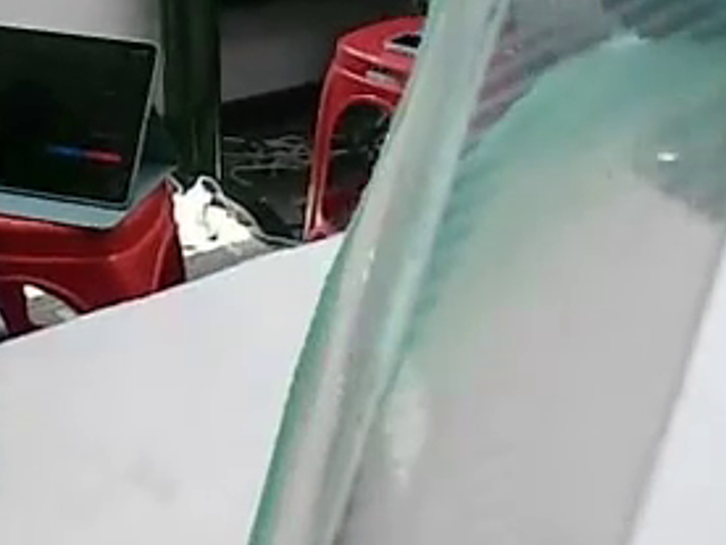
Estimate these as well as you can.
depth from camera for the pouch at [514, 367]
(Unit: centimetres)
10.8
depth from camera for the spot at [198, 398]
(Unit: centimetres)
49.8
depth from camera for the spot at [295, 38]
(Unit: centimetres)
249.7
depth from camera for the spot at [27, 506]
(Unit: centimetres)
42.8
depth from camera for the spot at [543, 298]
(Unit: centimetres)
10.9
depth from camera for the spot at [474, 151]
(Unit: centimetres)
11.0
